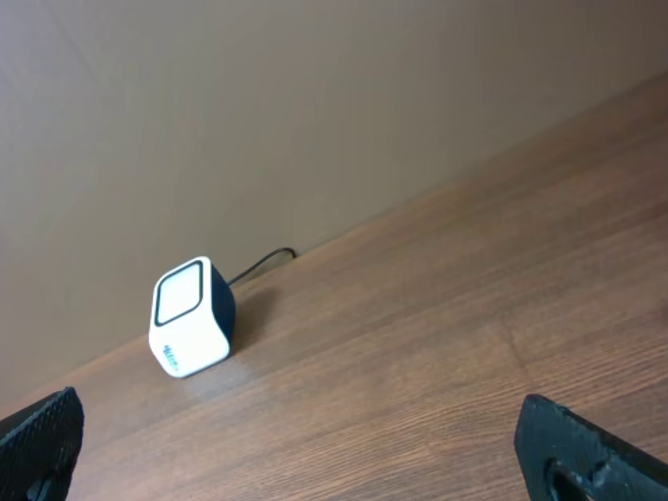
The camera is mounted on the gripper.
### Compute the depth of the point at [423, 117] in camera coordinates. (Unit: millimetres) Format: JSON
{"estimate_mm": 579}

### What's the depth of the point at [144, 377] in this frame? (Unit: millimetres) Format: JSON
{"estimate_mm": 569}

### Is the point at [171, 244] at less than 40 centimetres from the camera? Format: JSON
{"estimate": false}

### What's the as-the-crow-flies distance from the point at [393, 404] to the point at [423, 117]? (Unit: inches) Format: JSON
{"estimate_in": 15}

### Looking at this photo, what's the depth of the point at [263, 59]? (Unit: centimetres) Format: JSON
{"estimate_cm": 53}

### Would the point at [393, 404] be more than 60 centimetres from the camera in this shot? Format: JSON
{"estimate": false}

